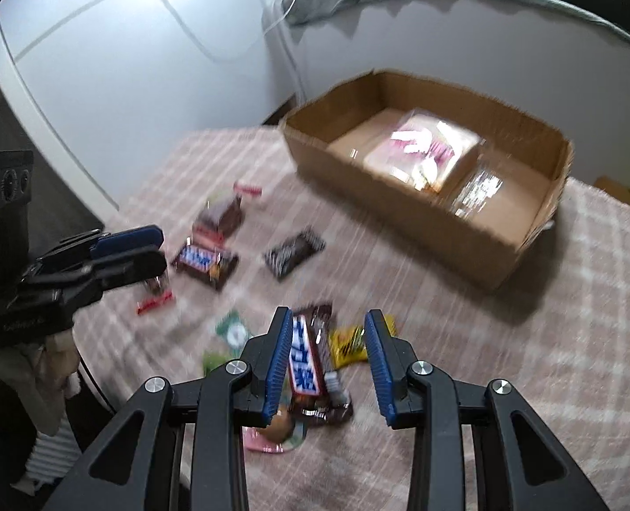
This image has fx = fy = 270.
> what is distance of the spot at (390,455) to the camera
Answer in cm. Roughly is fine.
13 cm
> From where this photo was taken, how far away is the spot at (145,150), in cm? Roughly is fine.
44 cm
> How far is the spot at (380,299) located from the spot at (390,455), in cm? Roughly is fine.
11 cm
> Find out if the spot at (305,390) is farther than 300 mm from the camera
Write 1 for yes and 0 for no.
0
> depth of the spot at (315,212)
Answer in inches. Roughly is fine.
10 in
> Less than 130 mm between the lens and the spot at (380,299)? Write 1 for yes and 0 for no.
0
